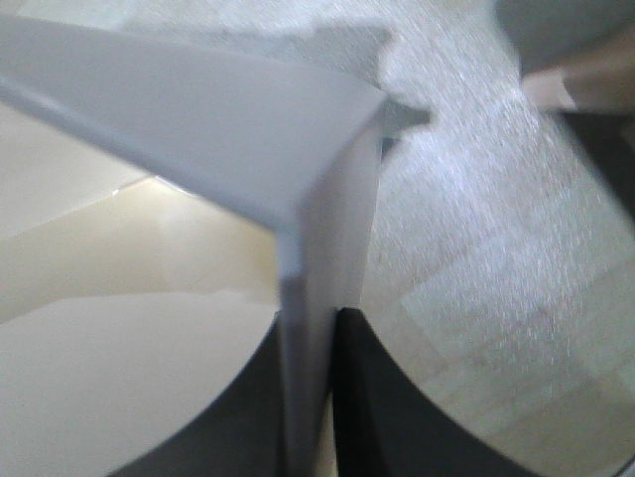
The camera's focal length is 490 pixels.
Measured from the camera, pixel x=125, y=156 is 2.8in away.
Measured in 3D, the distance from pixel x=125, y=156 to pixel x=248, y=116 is 1.4in.
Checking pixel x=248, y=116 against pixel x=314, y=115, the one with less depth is pixel x=248, y=116.
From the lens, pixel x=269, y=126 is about 3.9in away.
